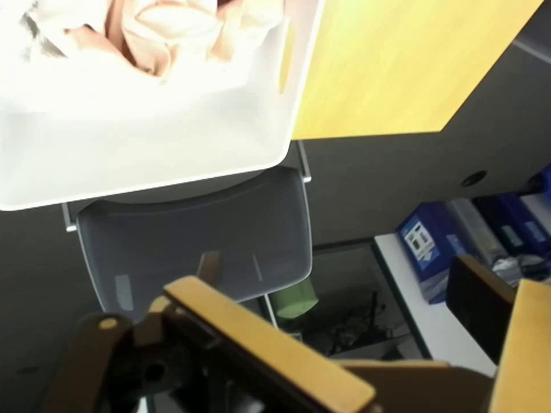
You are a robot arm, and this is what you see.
deeper object, the point at (518, 35) vs the point at (277, 342) = point at (518, 35)
deeper object, the point at (263, 149) vs the point at (45, 228) = point at (45, 228)
deeper object, the point at (43, 338) vs the point at (426, 217) = point at (426, 217)
